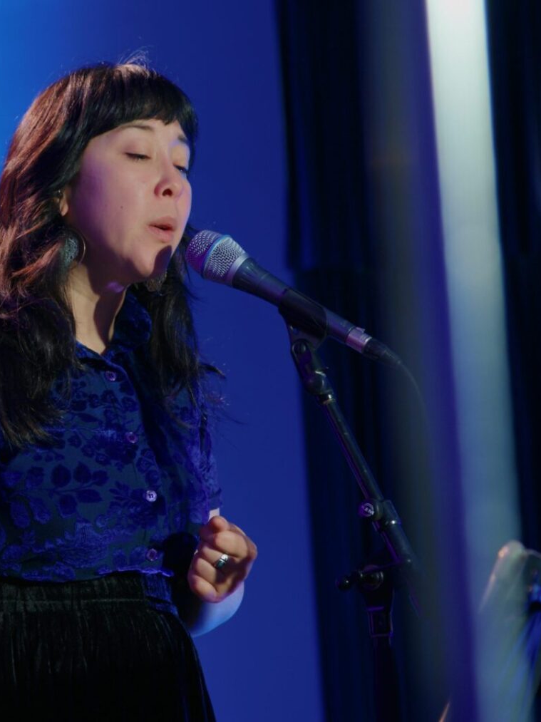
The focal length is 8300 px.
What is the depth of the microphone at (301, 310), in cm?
741.1
